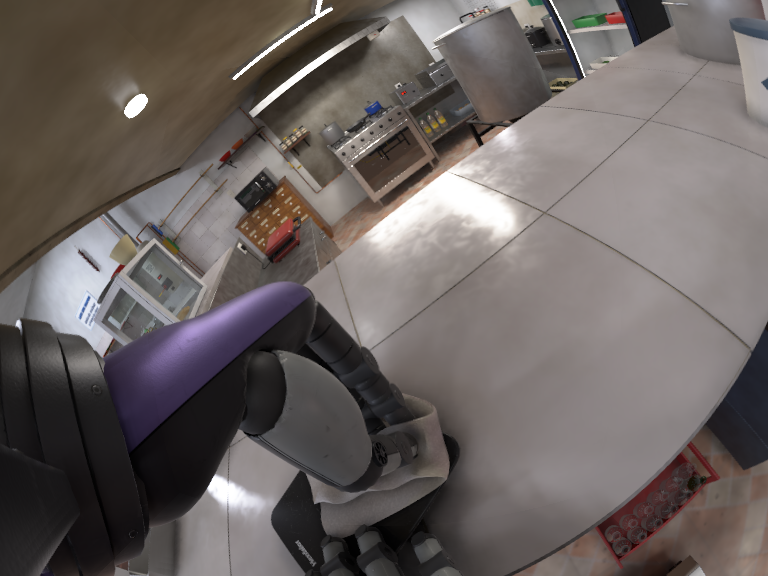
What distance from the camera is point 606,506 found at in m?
0.14

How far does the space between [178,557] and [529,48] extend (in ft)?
7.01

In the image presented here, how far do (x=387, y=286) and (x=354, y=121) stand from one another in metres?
3.73

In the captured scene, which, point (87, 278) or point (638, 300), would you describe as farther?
point (87, 278)

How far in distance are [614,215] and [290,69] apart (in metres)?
3.35

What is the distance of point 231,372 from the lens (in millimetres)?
100

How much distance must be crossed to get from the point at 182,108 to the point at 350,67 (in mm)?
2366

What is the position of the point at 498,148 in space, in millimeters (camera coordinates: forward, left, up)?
(583, -251, 306)

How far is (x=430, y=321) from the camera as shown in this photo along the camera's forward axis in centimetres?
38.7

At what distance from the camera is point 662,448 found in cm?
13.8

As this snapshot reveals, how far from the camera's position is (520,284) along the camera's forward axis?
335 mm

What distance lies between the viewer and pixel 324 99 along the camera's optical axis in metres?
3.27

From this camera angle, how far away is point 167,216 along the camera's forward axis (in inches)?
130.23

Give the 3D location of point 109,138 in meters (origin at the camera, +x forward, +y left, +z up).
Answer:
(0.995, 1.462, 0.796)

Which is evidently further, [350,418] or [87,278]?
[87,278]

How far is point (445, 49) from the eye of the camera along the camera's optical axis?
113.4cm

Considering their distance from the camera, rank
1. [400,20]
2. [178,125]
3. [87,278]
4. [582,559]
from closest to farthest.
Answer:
[582,559] < [178,125] < [400,20] < [87,278]

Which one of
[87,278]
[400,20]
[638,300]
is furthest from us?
[87,278]

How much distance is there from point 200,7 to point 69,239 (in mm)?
4755

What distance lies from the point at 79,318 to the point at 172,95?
199.15 inches

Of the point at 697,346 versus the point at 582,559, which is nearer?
the point at 697,346

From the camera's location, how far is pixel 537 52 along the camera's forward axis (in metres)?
1.99

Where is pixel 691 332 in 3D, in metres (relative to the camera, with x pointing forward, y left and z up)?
(0.169, -0.276, -0.040)
